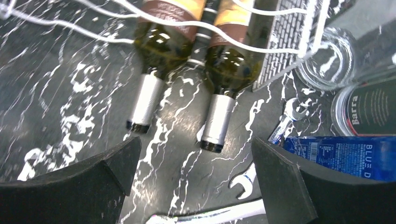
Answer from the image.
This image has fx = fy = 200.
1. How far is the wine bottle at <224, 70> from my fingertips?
11.7cm
